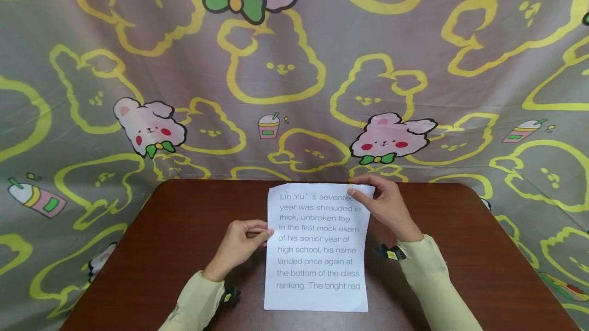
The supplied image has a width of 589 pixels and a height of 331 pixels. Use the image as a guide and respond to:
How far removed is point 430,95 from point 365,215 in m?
0.312

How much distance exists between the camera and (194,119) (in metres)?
0.541

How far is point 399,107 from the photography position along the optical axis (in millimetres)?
490

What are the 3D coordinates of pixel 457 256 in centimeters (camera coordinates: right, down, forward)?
(35.3, 21.7, 46.9)

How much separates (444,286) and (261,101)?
512 millimetres

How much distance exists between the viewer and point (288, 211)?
44.8 centimetres

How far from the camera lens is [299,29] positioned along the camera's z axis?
371mm

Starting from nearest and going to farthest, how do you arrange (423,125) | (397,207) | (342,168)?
1. (397,207)
2. (423,125)
3. (342,168)

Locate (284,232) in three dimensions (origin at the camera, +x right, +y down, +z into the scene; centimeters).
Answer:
(-2.2, 15.9, 46.2)

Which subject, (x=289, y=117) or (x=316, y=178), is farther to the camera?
(x=316, y=178)

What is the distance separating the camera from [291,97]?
0.478m

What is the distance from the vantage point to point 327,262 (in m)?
0.466

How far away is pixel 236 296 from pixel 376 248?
29.7 cm

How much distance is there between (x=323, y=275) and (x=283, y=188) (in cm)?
22.9

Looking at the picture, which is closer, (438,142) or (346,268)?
(346,268)

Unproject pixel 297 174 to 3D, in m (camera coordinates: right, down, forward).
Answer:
(0.009, 0.033, 0.695)

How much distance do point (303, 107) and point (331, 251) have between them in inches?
14.22

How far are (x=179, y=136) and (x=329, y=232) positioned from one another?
18.38 inches

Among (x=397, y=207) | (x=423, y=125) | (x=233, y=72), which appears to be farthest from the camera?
(x=423, y=125)

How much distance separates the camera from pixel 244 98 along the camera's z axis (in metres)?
0.474

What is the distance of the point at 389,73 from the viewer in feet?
1.430

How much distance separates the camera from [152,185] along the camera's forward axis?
0.683 metres

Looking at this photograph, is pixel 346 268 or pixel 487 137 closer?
pixel 346 268
